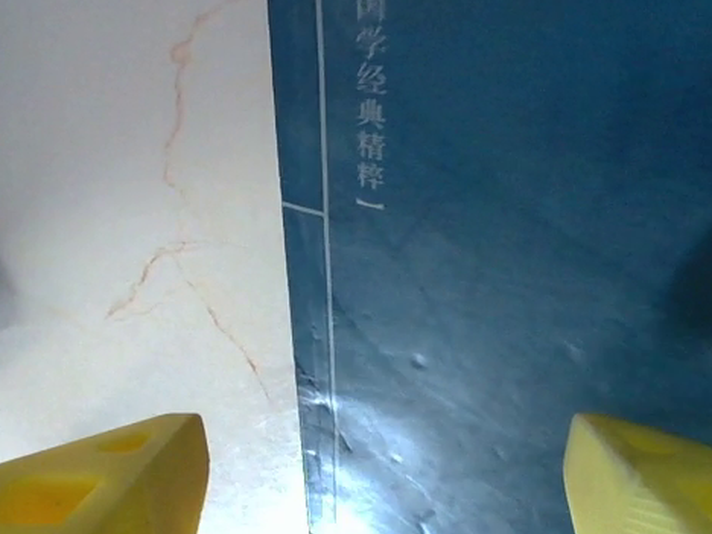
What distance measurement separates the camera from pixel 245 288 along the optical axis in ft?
0.432

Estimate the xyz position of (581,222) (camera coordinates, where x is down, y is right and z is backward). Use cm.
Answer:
(-0.6, 3.2, -8.3)

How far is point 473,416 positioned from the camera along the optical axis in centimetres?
11.4

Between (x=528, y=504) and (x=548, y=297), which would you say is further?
(x=528, y=504)

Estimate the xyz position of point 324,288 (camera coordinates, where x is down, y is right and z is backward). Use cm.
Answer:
(0.4, -0.6, -11.3)

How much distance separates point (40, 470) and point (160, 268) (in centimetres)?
7.0

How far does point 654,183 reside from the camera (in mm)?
75

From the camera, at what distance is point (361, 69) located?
8.6cm

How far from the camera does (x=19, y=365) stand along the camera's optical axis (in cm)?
19.6

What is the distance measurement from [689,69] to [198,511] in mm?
93

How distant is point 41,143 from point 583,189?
116 millimetres

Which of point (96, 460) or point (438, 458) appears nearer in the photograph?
point (96, 460)

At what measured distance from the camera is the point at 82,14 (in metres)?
0.109

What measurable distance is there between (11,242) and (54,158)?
0.038m

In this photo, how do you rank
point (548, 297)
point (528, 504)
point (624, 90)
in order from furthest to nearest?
point (528, 504)
point (548, 297)
point (624, 90)

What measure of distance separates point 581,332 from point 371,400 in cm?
4.9

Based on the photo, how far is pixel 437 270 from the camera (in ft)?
0.325

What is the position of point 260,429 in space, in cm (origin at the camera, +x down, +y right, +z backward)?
(4.2, -2.5, -15.9)

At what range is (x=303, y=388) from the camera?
0.445ft

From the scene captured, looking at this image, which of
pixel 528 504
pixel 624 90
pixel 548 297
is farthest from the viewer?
pixel 528 504

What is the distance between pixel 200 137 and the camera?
0.373 feet

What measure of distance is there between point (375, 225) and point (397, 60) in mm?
28

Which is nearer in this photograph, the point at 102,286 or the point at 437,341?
the point at 437,341
